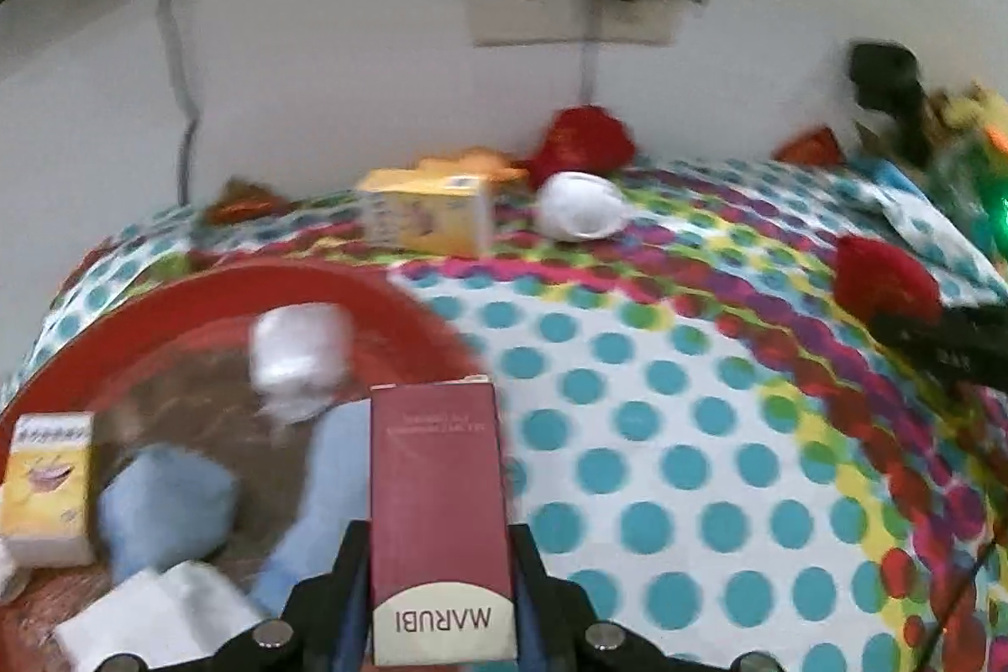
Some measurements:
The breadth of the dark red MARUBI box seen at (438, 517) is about 0.03 m.
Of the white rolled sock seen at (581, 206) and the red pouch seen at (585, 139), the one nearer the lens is the white rolled sock.
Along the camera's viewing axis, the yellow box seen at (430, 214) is 0.32 m out.
